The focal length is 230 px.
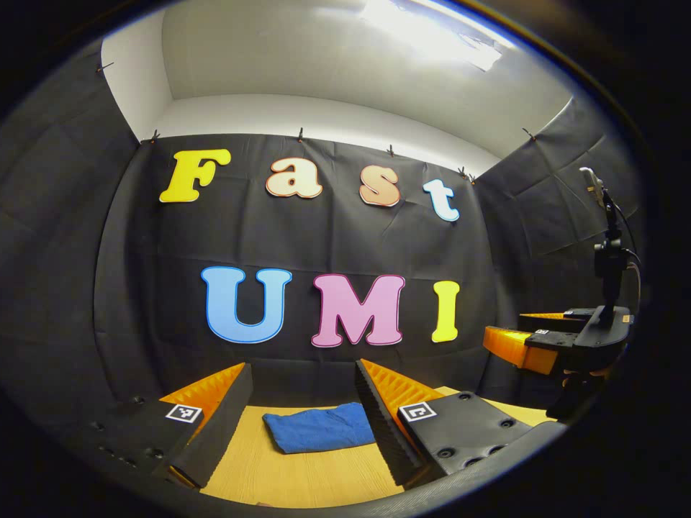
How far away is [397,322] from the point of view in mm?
868

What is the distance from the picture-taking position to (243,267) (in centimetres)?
76.1

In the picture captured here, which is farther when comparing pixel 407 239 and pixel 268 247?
pixel 407 239

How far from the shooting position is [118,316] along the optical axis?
1.691 ft

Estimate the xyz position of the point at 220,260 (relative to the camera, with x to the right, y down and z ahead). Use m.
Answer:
(-0.445, 0.005, 0.737)

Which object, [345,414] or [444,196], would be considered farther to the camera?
[444,196]

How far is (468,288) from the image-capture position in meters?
1.002

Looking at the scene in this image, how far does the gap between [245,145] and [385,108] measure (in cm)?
139.1

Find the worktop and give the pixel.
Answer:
[301, 478]

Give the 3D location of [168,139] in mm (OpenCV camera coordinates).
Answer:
(-826, -697, 731)

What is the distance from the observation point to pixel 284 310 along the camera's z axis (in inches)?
30.63

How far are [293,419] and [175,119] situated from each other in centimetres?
201.4

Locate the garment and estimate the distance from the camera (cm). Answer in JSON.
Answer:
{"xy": [319, 428], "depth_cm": 56.8}

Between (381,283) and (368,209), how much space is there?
1.155 ft

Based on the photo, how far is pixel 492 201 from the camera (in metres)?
1.075

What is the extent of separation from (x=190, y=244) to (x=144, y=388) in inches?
28.60

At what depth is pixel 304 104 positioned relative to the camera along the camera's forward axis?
4.170 feet

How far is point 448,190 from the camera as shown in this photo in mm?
1092

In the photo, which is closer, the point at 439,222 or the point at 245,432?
the point at 245,432
